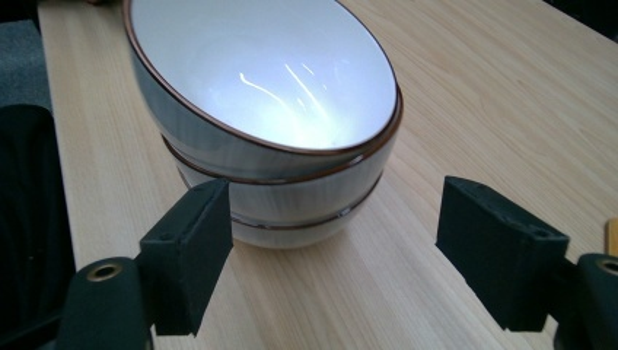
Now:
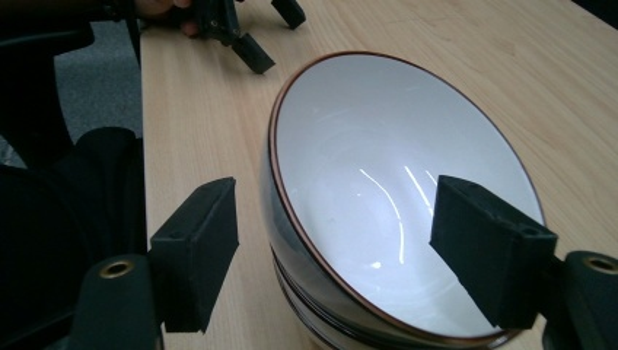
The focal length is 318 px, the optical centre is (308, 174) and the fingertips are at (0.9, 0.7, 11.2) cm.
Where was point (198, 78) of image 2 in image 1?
[107, 42]
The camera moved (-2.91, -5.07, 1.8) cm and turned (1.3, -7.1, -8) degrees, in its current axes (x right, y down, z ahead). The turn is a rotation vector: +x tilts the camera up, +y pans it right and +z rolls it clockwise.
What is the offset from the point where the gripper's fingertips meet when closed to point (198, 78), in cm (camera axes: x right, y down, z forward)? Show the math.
In image 1: (107, 42)
Lens distortion: small
Corrected for the turn = (107, 42) rotated by (-1.3, 7.1, 8) degrees = (178, 36)
Parallax in y = 36 - 78 = -42 px
Pixels from centre = 36 - 174 = -138 px
Depth = (focal length · move down - pixels from centre · move ahead) / parallax = (318 · (-5.07) - (-138) · 1.8) / (-42) = (-1612.26 - (-248.4)) / (-42) = -1363.86 / (-42) = 32.5 cm
Right of the camera = (x - centre x) · depth / focal length = (198 - 308) · 32.5 / 318 = -11.2 cm
Down from the camera = (y - centre y) · depth / focal length = (78 - 174) · 32.5 / 318 = -9.8 cm
Offset = (right, down, depth) - fingertips = (-11.2, -9.8, 32.5) - (0.9, 0.7, 11.2) = (-12.1, -10.5, 21.3) cm
Between the fingers? no
